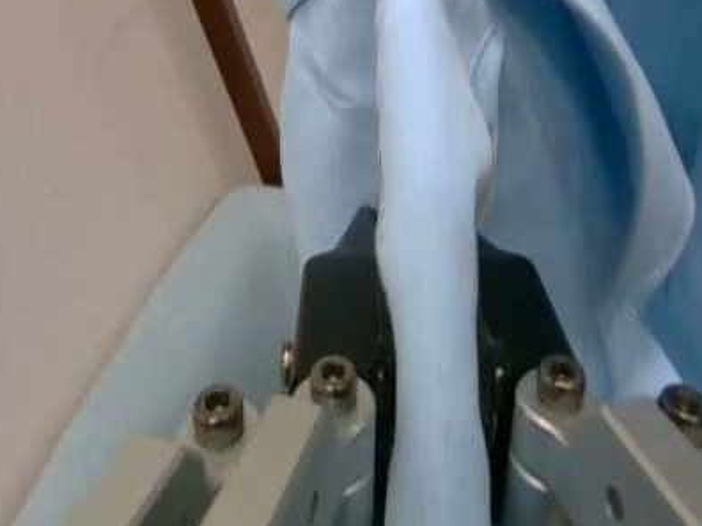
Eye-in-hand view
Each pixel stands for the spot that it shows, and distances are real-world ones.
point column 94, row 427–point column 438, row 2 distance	19 inches
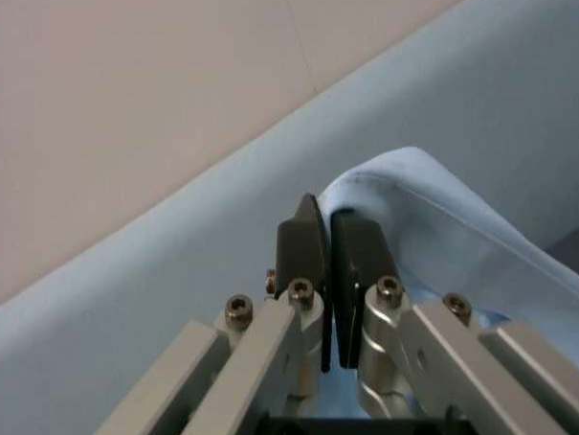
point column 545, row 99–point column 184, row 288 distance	25 inches
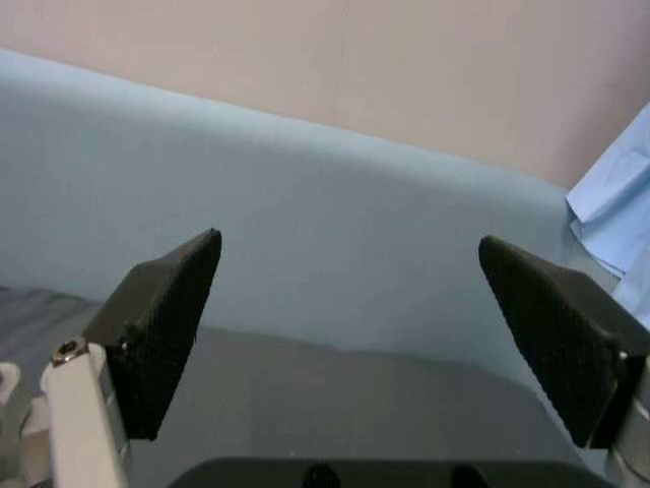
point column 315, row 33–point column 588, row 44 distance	23 inches
